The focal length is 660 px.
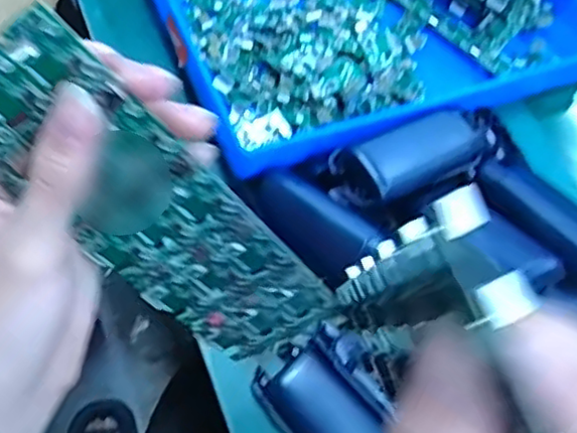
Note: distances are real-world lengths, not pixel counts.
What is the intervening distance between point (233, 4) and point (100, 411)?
0.810m

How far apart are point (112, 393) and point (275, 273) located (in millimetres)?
930

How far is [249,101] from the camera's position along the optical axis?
1.522ft

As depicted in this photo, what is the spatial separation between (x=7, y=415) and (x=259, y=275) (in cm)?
11.1

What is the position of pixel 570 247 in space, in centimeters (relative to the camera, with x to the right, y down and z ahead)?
(16.2, 1.6, 42.4)

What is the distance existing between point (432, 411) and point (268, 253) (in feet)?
0.425

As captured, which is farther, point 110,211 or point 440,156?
point 440,156

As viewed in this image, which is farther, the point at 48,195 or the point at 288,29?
the point at 288,29

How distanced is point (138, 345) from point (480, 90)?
84.1 cm

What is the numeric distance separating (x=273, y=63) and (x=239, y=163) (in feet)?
0.257

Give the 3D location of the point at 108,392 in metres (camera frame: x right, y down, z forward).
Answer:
(-0.305, 0.298, 1.120)

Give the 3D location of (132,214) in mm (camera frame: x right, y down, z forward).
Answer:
(-58, 0, 243)

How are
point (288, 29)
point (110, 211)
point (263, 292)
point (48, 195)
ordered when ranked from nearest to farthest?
1. point (48, 195)
2. point (110, 211)
3. point (263, 292)
4. point (288, 29)

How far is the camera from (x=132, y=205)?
24.2 centimetres

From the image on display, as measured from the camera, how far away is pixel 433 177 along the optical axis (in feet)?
1.527

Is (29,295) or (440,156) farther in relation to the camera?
(440,156)

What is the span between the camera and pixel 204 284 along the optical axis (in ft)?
0.910

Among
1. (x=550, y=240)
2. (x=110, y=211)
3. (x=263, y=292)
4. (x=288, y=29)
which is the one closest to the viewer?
(x=110, y=211)

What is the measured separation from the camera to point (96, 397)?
111.2 centimetres

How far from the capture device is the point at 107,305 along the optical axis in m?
1.159

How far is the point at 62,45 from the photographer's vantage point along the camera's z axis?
7.37 inches

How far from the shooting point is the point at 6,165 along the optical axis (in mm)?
213

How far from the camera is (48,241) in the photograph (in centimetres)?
20.7
